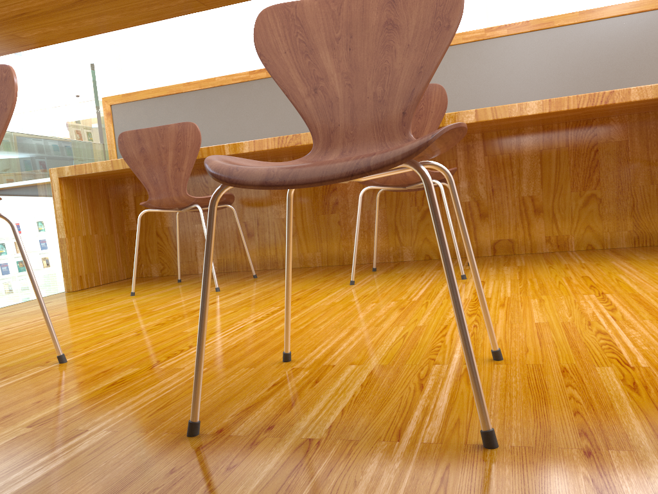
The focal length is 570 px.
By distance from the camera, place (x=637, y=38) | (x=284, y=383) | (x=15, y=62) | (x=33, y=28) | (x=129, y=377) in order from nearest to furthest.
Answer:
1. (x=33, y=28)
2. (x=284, y=383)
3. (x=129, y=377)
4. (x=637, y=38)
5. (x=15, y=62)

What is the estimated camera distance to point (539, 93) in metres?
2.52

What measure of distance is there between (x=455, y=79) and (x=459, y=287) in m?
1.21

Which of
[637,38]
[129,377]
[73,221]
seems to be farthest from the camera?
[73,221]

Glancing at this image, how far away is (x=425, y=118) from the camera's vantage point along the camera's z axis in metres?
1.99

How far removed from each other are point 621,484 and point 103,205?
292 cm

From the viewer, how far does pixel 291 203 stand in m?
1.07

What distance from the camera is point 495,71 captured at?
2.56m

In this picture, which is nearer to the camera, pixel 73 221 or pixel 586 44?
pixel 586 44

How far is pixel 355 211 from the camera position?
2779mm

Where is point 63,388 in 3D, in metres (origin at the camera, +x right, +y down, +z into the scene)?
(-0.51, 0.27, 1.10)

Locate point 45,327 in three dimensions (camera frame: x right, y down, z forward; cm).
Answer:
(-91, 26, 184)

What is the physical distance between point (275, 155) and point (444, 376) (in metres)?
1.89

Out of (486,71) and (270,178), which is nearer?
(270,178)

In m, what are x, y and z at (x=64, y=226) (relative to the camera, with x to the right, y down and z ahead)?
(-1.28, -0.10, 2.76)

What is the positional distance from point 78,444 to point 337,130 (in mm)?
653

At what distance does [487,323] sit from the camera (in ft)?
3.31

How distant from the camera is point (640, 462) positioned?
24.0 inches

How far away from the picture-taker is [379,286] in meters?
2.02

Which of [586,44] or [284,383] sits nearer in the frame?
[284,383]

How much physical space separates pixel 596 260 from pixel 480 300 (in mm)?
1347

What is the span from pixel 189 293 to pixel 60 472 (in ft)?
5.29

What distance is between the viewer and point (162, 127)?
2.29 metres
